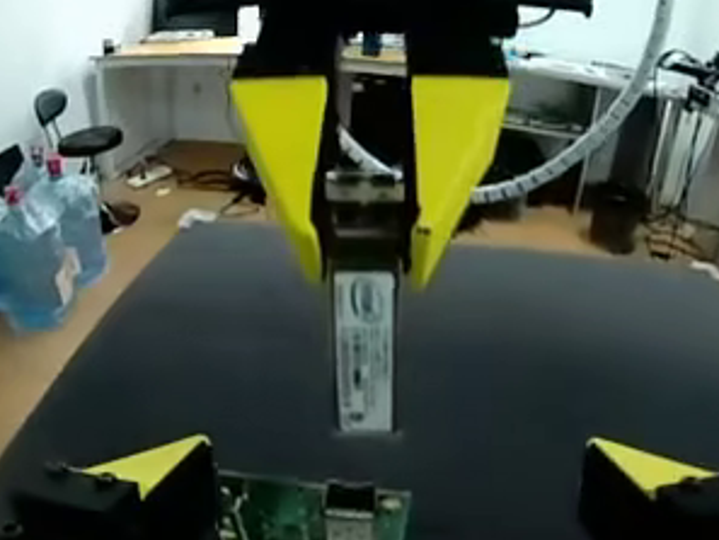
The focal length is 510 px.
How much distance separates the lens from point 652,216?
237.1 cm

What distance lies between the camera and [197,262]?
1.754 ft

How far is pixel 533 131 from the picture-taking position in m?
2.37

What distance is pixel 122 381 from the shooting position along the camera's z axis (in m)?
0.38

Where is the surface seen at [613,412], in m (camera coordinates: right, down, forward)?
(0.203, 0.117, 0.362)

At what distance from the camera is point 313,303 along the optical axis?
18.91 inches

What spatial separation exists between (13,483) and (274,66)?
0.34 m

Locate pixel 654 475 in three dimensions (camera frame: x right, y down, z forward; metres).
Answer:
(0.057, 0.041, 0.082)

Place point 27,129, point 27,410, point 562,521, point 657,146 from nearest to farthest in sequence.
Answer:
1. point 562,521
2. point 27,410
3. point 27,129
4. point 657,146

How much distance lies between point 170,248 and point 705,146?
234.6 centimetres

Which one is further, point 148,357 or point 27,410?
point 27,410

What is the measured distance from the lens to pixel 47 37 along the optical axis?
6.410 feet

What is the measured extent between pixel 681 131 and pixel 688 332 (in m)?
2.21

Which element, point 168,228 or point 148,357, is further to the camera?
point 168,228

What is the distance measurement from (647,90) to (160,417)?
248.9 centimetres

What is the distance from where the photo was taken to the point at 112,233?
215.7cm

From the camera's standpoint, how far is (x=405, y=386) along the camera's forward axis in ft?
1.29
